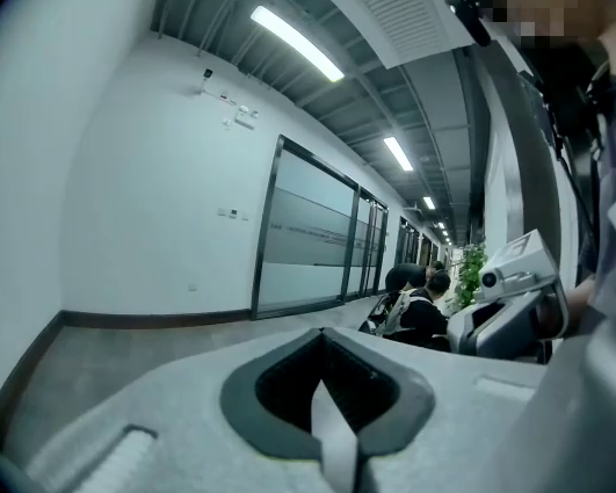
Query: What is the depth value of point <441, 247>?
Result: 472.0 cm
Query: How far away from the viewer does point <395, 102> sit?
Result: 201.0 cm
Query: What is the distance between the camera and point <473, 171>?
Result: 270.3 cm
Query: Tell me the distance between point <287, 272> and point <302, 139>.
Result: 218.3 cm
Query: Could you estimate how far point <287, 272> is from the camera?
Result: 273.0 cm
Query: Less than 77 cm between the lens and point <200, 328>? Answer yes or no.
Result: no
